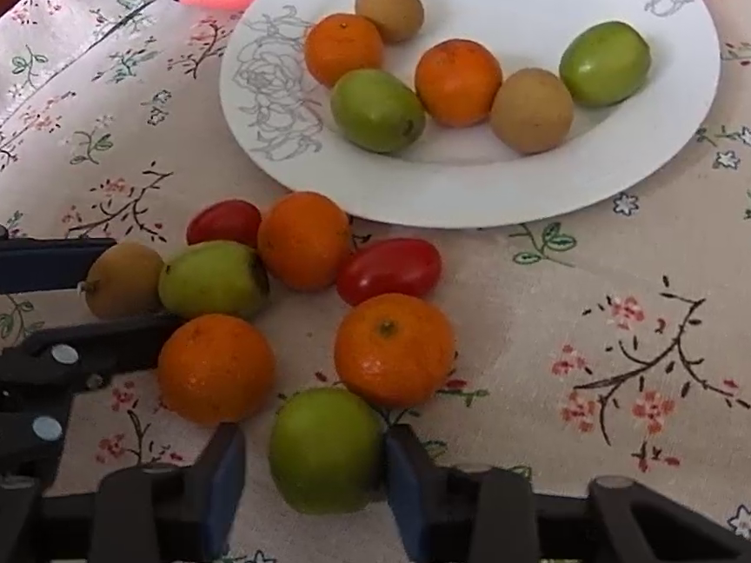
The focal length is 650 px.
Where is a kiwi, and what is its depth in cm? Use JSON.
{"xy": [389, 3], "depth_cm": 23.9}
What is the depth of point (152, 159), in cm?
26.8
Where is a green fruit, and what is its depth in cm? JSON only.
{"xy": [380, 112], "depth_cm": 21.0}
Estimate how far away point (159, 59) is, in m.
0.319
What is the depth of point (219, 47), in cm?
30.9
